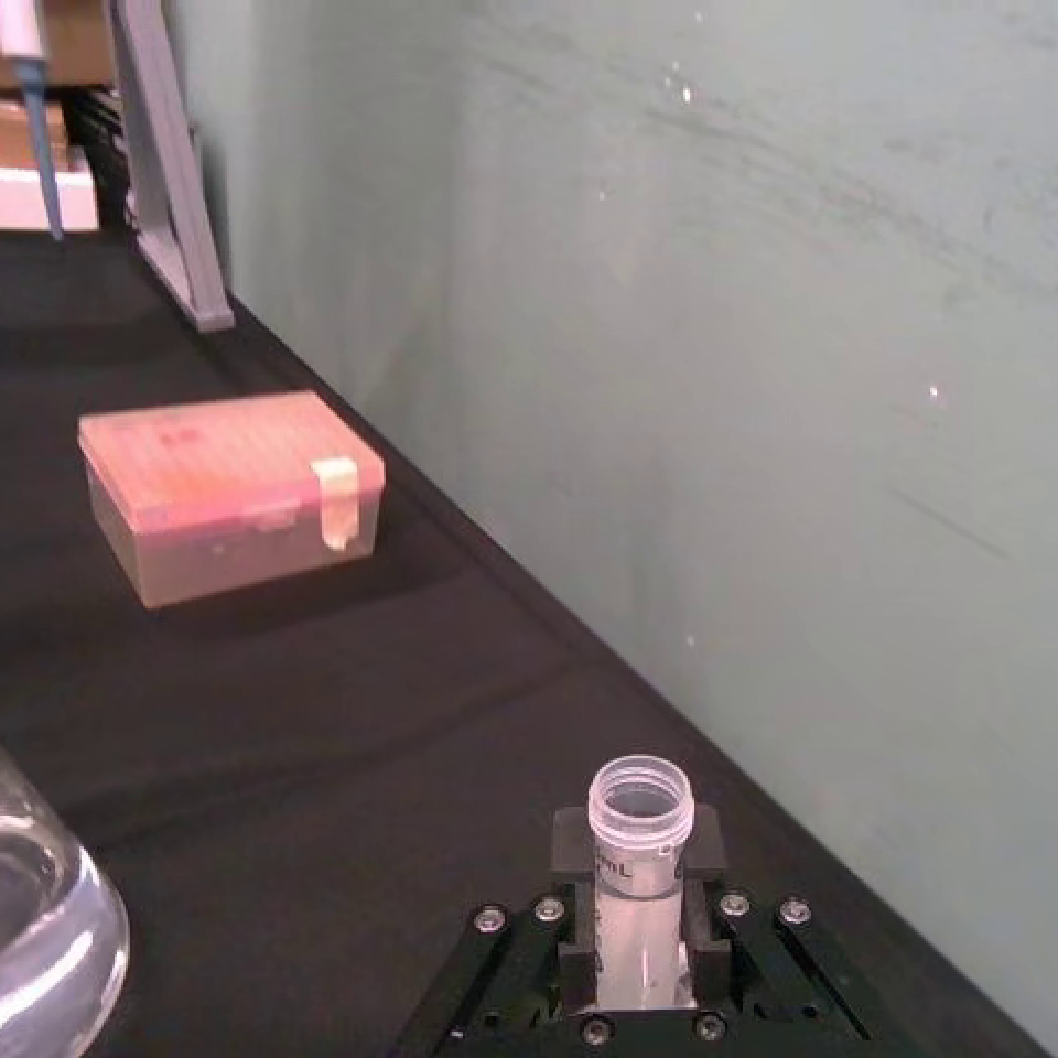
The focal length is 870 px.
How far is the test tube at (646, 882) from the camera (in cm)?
15.2
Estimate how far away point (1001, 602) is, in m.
0.644
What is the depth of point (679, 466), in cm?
85.4
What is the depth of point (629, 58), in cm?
78.0
